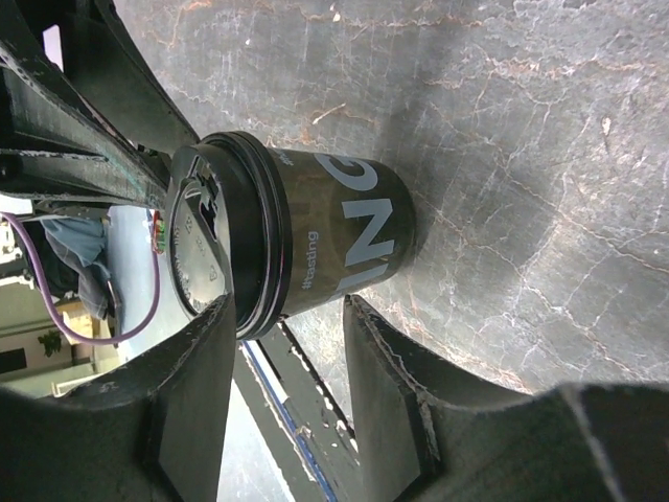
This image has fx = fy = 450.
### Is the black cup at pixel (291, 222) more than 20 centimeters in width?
No

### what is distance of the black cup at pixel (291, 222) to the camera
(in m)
That's 0.164 meters.

